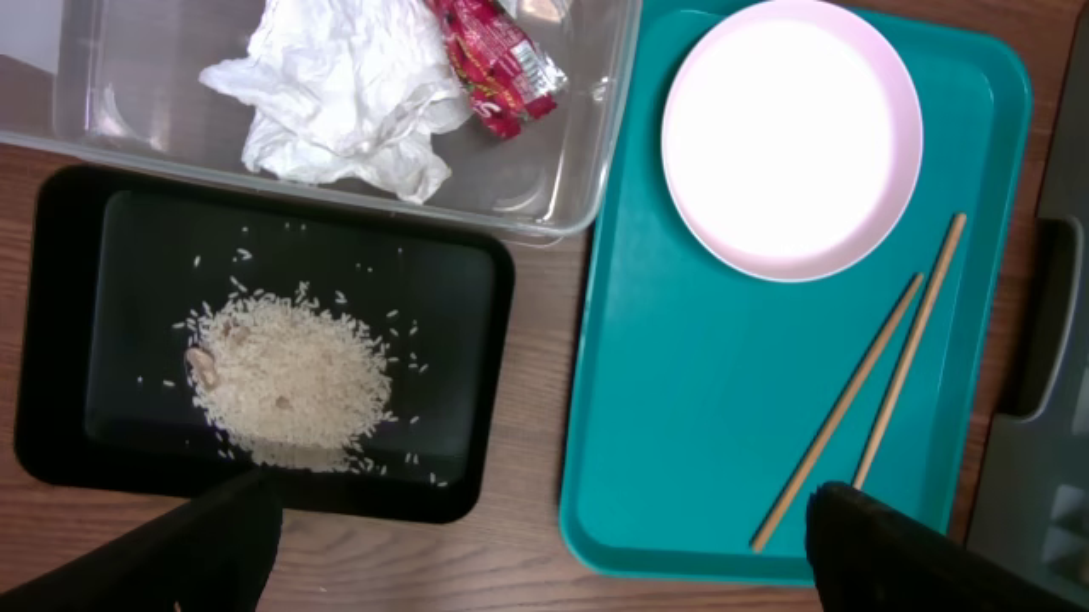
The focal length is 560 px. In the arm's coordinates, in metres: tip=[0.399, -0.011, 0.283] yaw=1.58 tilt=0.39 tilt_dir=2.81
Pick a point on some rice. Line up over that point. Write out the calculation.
Rice: at (296, 396)
Going straight down, the gripper lands at: (488, 321)
Error right in the picture ≈ -0.128 m
Error up in the picture ≈ -0.050 m
Picture right, in the arm's axes = (cos(yaw), sin(yaw)) = (cos(1.58), sin(1.58)) = (-0.009, 1.000)
Picture up, in the arm's axes = (-sin(yaw), cos(yaw)) = (-1.000, -0.009)
Move = error right · picture right + error up · picture up = -0.128 · (-0.009, 1.000) + (-0.050) · (-1.000, -0.009) = (0.051, -0.128) m
Target = tip + move = (0.399, -0.011) + (0.051, -0.128) = (0.450, -0.139) m
Length of the move = √(0.051² + (-0.128)²) = 0.138 m
Lined up to begin with (within 0.02 m)? 0.138 ≥ 0.02, so no
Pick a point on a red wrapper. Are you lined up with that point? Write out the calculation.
Red wrapper: at (513, 77)
Going straight down, the gripper lands at: (488, 321)
Error right in the picture ≈ 0.014 m
Error up in the picture ≈ 0.155 m
Picture right, in the arm's axes = (cos(yaw), sin(yaw)) = (cos(1.58), sin(1.58)) = (-0.009, 1.000)
Picture up, in the arm's axes = (-sin(yaw), cos(yaw)) = (-1.000, -0.009)
Move = error right · picture right + error up · picture up = 0.014 · (-0.009, 1.000) + 0.155 · (-1.000, -0.009) = (-0.155, 0.013) m
Target = tip + move = (0.399, -0.011) + (-0.155, 0.013) = (0.244, 0.002) m
Length of the move = √((-0.155)² + 0.013²) = 0.156 m
Lined up (within 0.02 m)? 0.156 ≥ 0.02, so no
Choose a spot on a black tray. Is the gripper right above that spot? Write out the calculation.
Black tray: at (114, 432)
Going straight down, the gripper lands at: (488, 321)
Error right in the picture ≈ -0.246 m
Error up in the picture ≈ -0.073 m
Picture right, in the arm's axes = (cos(yaw), sin(yaw)) = (cos(1.58), sin(1.58)) = (-0.009, 1.000)
Picture up, in the arm's axes = (-sin(yaw), cos(yaw)) = (-1.000, -0.009)
Move = error right · picture right + error up · picture up = -0.246 · (-0.009, 1.000) + (-0.073) · (-1.000, -0.009) = (0.075, -0.245) m
Target = tip + move = (0.399, -0.011) + (0.075, -0.245) = (0.474, -0.256) m
Length of the move = √(0.075² + (-0.245)²) = 0.256 m
Lined up (within 0.02 m)? 0.256 ≥ 0.02, so no
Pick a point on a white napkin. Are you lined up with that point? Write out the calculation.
White napkin: at (346, 79)
Going straight down, the gripper lands at: (488, 321)
Error right in the picture ≈ -0.086 m
Error up in the picture ≈ 0.150 m
Picture right, in the arm's axes = (cos(yaw), sin(yaw)) = (cos(1.58), sin(1.58)) = (-0.009, 1.000)
Picture up, in the arm's axes = (-sin(yaw), cos(yaw)) = (-1.000, -0.009)
Move = error right · picture right + error up · picture up = -0.086 · (-0.009, 1.000) + 0.150 · (-1.000, -0.009) = (-0.149, -0.087) m
Target = tip + move = (0.399, -0.011) + (-0.149, -0.087) = (0.250, -0.098) m
Length of the move = √((-0.149)² + (-0.087)²) = 0.173 m
Lined up (within 0.02 m)? 0.173 ≥ 0.02, so no
